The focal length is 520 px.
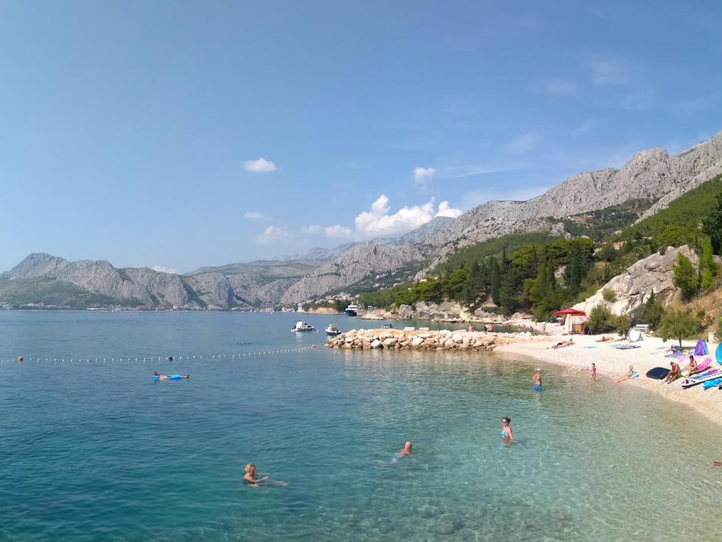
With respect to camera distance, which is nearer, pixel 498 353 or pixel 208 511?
pixel 208 511

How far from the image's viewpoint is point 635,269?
224ft

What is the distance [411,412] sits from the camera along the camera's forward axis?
26.6 metres

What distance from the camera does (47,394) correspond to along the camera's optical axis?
34802mm

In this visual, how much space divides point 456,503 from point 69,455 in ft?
50.1

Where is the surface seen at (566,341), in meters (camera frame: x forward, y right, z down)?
(55.38, 22.48, 7.69)

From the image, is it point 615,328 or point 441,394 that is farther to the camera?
point 615,328

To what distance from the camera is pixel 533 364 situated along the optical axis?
150 feet

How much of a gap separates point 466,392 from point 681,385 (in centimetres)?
1226

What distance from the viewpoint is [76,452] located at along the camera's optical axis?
20.8 m

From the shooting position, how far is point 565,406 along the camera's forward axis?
87.6 ft

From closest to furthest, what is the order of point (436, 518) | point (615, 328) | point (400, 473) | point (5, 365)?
point (436, 518)
point (400, 473)
point (5, 365)
point (615, 328)

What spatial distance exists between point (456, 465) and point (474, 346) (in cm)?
4260

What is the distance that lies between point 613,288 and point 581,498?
6321 centimetres

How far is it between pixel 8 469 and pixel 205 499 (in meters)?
8.73

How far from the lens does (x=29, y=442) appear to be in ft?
73.7

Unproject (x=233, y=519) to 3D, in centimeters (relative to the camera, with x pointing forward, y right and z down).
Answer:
(1377, -337, 660)

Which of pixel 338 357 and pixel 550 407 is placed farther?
pixel 338 357

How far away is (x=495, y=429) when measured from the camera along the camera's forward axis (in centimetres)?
2249

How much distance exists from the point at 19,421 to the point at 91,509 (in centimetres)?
1533

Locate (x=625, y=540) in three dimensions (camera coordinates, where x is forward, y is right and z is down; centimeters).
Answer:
(1173, 614, 626)

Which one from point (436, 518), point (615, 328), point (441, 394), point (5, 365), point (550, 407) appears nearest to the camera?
point (436, 518)

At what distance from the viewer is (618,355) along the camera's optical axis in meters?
43.4
